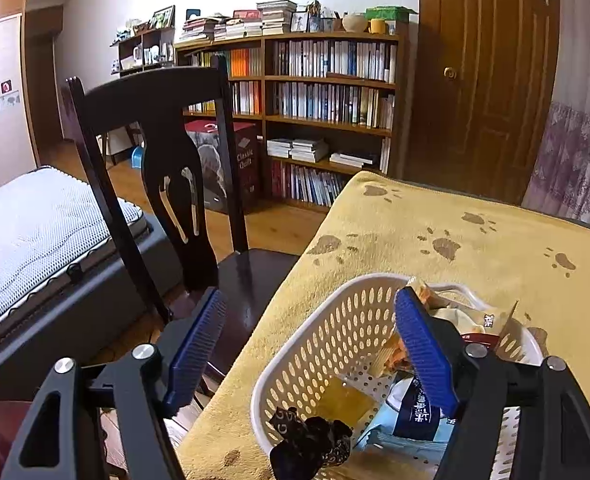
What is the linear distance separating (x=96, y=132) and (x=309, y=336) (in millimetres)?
485

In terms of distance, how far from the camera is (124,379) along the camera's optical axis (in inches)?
2.47

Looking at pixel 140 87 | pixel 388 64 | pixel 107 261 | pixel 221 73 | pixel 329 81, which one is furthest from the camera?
pixel 329 81

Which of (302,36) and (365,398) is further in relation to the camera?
(302,36)

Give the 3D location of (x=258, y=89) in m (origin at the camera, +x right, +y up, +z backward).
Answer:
(-0.246, 0.958, -1.723)

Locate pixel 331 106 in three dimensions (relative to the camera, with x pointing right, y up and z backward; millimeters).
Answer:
(207, 764, -1583)

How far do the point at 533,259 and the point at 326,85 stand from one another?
1.514 m

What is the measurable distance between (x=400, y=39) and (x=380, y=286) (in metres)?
1.460

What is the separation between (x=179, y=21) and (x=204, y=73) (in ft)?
6.824

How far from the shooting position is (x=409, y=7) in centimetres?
118.1

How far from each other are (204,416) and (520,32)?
1927 mm

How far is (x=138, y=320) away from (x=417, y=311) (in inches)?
50.00

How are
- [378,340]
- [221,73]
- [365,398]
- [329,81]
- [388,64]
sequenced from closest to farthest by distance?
[365,398]
[378,340]
[221,73]
[388,64]
[329,81]

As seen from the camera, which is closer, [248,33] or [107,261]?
[107,261]

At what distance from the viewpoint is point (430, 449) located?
13.7cm

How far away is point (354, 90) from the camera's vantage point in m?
1.466

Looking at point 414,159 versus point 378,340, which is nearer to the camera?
point 378,340

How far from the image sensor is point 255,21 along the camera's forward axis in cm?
141.9

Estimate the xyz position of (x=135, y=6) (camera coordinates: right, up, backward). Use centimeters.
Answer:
(-168.1, 231.6, -198.7)

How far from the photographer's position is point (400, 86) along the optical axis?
1359 millimetres

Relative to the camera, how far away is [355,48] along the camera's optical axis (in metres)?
1.333

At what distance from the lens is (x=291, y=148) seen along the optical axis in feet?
5.848

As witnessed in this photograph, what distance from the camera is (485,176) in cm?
148.6
